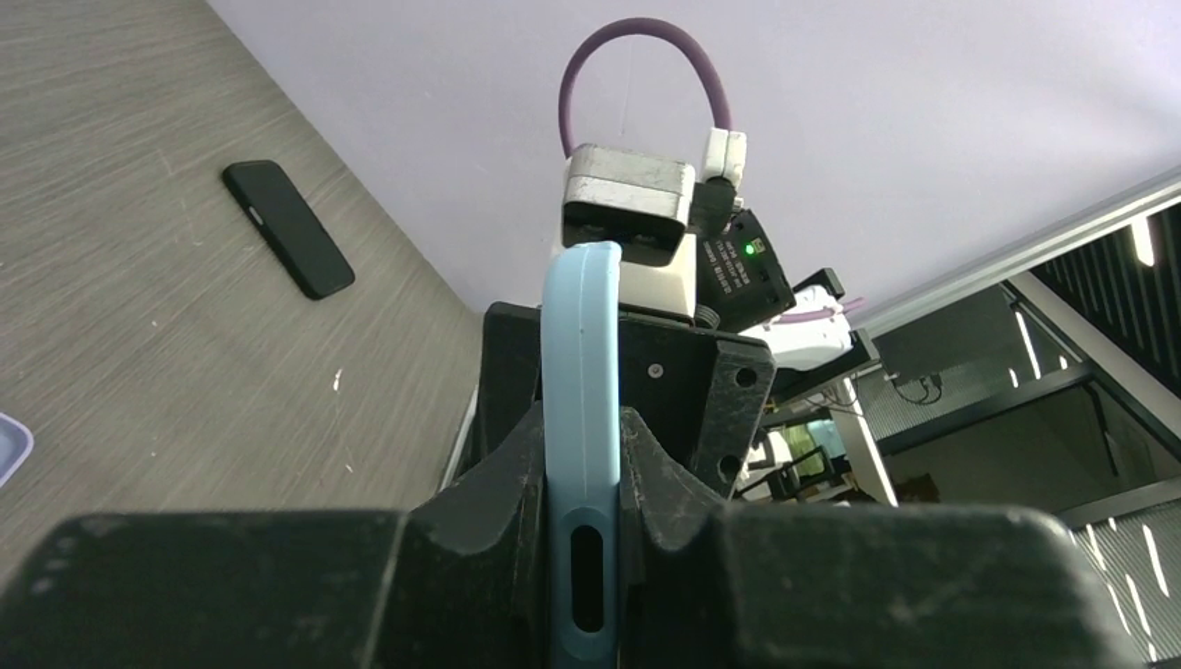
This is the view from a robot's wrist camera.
The estimated depth of the blue case seen at (580, 300) from the camera is 9.5 cm.
The phone seen at (256, 180) lies at a distance from the blue case seen at (580, 300) of about 61.3 cm.
At its longest, the phone measures roughly 15.2 cm.
